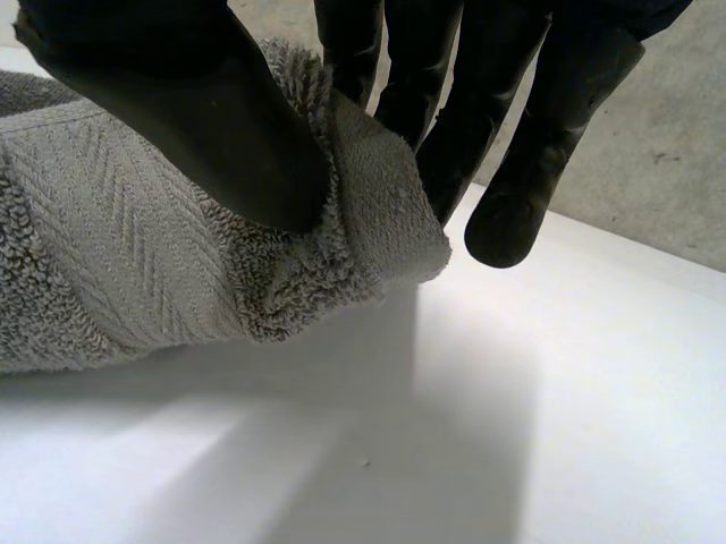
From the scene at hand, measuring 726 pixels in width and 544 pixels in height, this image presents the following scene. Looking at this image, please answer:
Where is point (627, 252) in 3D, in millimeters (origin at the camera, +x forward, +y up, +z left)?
(538, 19, -326)

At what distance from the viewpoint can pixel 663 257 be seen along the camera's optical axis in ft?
1.799

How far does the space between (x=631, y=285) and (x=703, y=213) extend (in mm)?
193

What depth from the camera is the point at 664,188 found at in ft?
1.820

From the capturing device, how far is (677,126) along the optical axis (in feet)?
1.741

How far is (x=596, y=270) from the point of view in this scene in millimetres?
464

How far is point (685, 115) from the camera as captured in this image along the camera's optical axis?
524 mm

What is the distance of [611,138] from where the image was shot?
0.564m

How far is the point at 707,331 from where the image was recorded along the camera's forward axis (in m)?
0.397

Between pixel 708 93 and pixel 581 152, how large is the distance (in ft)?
0.464

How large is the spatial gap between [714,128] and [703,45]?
9.3cm

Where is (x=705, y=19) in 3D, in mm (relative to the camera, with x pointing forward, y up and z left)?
(493, 276, -384)

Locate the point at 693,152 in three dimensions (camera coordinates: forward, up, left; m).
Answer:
(0.531, 0.139, -0.402)

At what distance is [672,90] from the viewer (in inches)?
20.58

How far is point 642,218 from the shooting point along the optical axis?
0.574 metres
